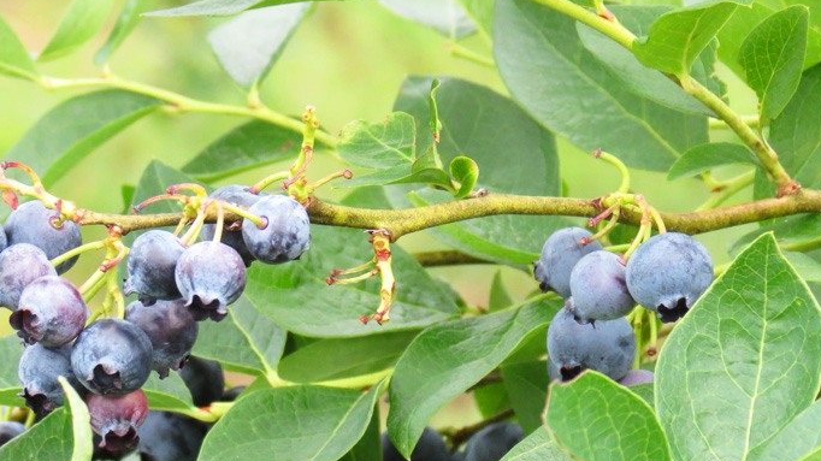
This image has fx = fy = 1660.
**need width of the cluster of blueberries at column 614, row 297**
3.1 cm

**Judging by the image, how wide do you think the blueberry at column 669, row 275 is?**
1.5 cm

